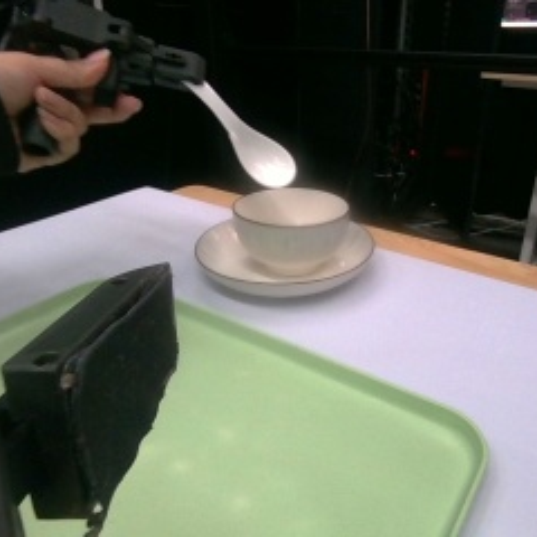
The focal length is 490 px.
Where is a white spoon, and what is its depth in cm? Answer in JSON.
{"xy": [267, 162], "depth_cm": 45.1}
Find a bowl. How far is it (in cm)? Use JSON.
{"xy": [296, 240], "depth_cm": 43.4}
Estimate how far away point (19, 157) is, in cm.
34.5
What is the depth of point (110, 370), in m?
0.074
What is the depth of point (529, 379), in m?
0.357
